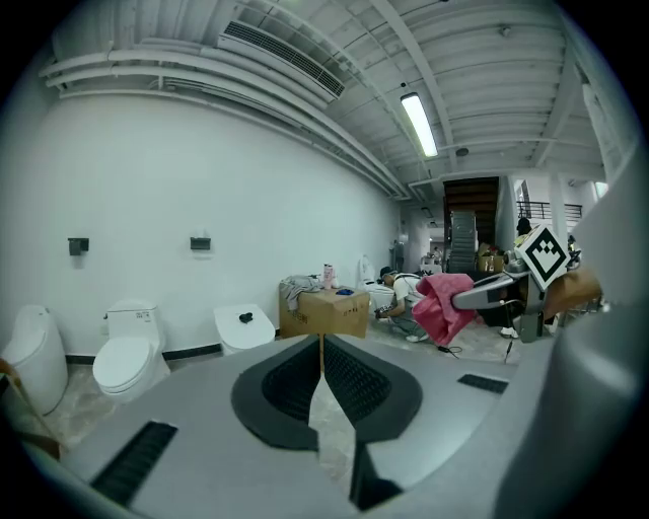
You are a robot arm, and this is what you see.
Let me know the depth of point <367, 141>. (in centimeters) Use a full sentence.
Point <367, 141> is at a depth of 216.5 cm.
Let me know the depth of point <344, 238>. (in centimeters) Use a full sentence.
Point <344, 238> is at a depth of 244.8 cm.
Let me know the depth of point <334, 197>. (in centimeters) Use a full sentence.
Point <334, 197> is at a depth of 223.3 cm.
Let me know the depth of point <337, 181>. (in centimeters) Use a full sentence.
Point <337, 181> is at a depth of 225.9 cm.
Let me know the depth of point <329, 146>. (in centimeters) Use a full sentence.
Point <329, 146> is at a depth of 204.0 cm.
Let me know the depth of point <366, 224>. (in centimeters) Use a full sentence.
Point <366, 224> is at a depth of 290.3 cm.
